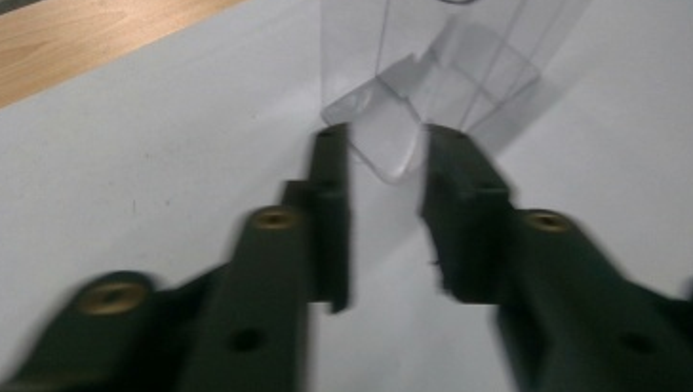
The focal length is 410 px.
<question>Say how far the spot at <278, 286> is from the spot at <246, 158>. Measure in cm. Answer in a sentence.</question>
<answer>As the crow flies, the spot at <278, 286> to the spot at <246, 158> is 15 cm.</answer>
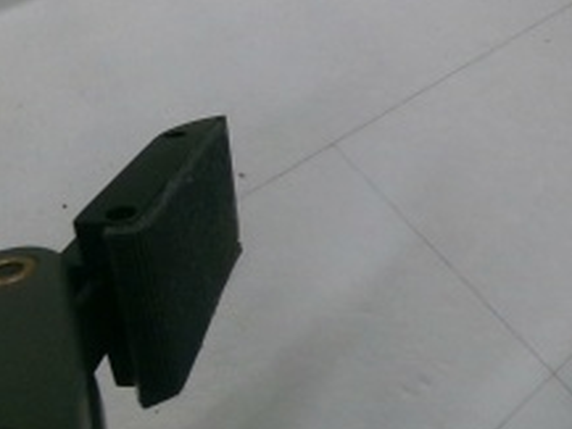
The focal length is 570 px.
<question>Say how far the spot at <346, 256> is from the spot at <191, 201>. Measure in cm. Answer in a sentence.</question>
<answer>As the crow flies, the spot at <346, 256> to the spot at <191, 201> is 7 cm.</answer>
